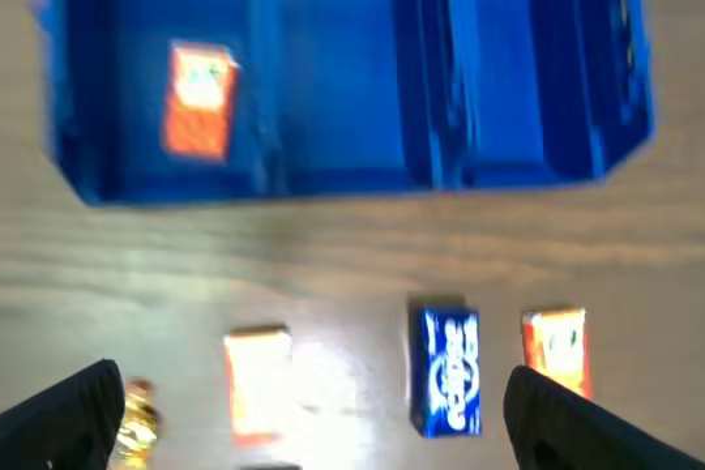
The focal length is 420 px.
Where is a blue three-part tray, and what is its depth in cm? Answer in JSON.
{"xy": [407, 95], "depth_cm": 27.0}
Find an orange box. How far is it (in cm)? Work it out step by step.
Position in the image: (204, 67)
Edge pixels: (167, 97), (232, 105)
Apparent span = √((232 - 167)² + (105 - 97)²) = 65 px
Actual span ≈ 3.6 cm
Distance from the camera = focal length · actual span / apparent span = 420 · 3.6 / 65 = 23.3 cm
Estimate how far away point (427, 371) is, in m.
0.249
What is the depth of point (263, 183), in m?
0.225
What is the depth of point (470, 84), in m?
0.203
